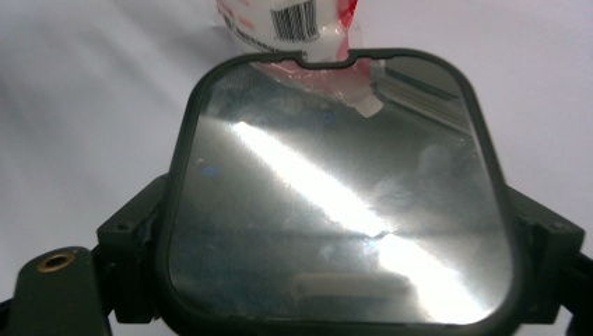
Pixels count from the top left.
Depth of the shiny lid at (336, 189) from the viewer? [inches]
3.1 inches

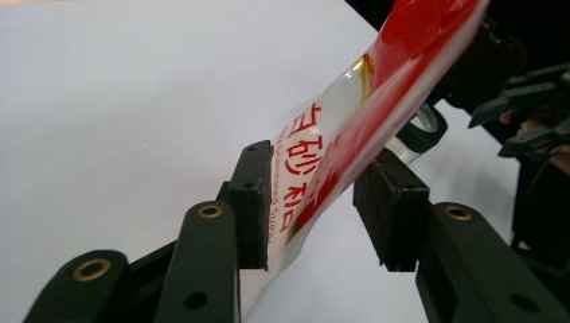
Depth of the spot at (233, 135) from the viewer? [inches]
10.6 inches

